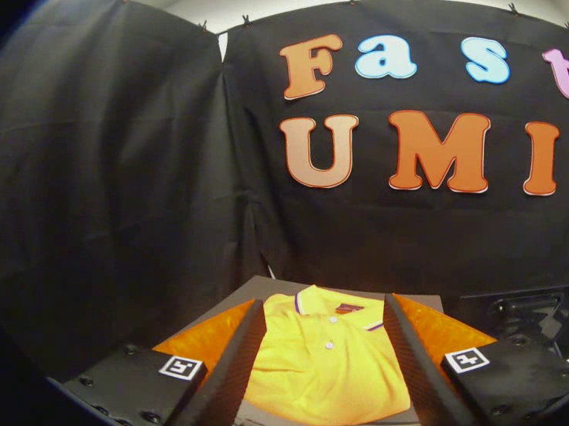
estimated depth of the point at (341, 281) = 115.3 cm
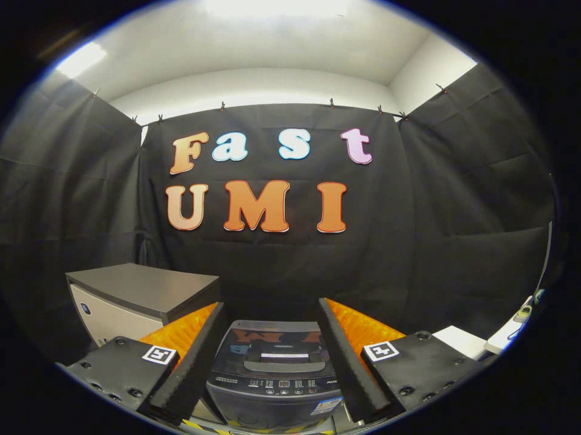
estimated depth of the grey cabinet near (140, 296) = 33.3 cm
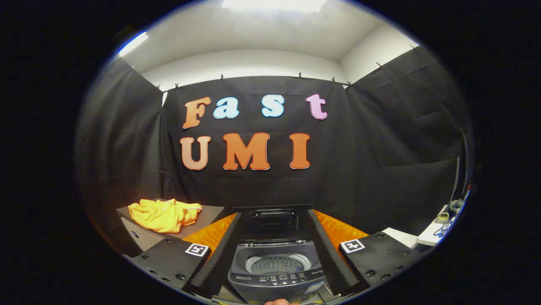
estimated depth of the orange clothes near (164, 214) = 30.3 cm
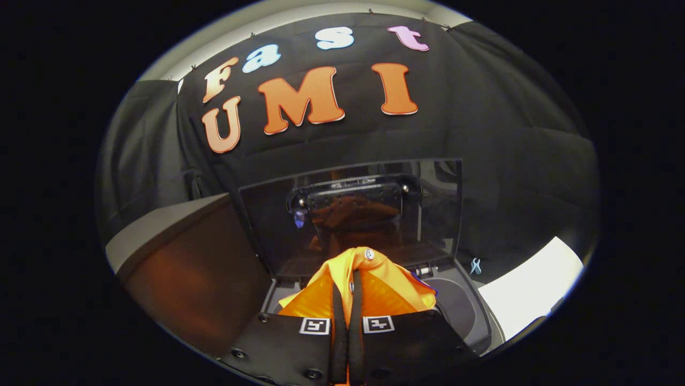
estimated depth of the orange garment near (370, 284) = 10.8 cm
